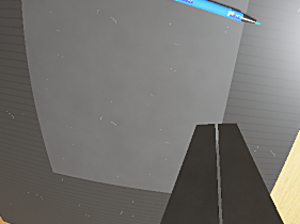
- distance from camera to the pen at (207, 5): 27 centimetres
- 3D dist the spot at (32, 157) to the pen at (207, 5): 41 centimetres
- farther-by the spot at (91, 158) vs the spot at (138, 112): 7 centimetres
